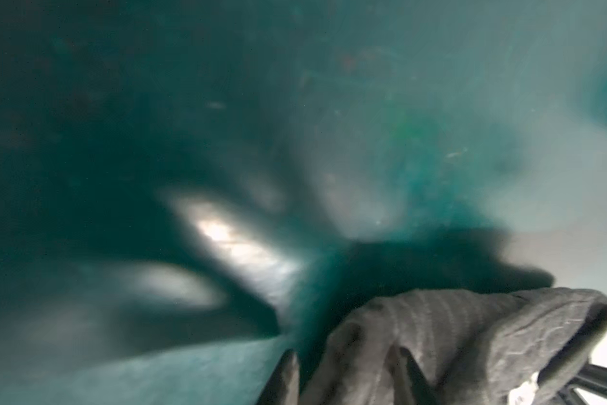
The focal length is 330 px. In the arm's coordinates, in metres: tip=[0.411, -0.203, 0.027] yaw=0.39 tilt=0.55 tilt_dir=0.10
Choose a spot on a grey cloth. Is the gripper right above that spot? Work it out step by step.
Grey cloth: at (464, 324)
Spot straight below the gripper: (341, 372)
Gap right in the image ≈ 0.052 m
Gap up in the image ≈ -0.014 m (measured in the arm's xy plane; from this camera angle, the point appears above the landing spot)
Image right, in the arm's axes = (cos(yaw), sin(yaw)) = (cos(0.39), sin(0.39)) = (0.925, 0.380)
Image up, in the arm's axes = (-sin(yaw), cos(yaw)) = (-0.380, 0.925)
Move = gap right · image right + gap up · image up = 0.052 · (0.925, 0.380) + (-0.014) · (-0.380, 0.925) = (0.053, 0.007) m
New position = tip + move = (0.411, -0.203) + (0.053, 0.007) = (0.464, -0.196) m
Length of the move = √(0.053² + 0.007²) = 0.053 m
Lined up (within 0.02 m)? 0.053 ≥ 0.02, so no
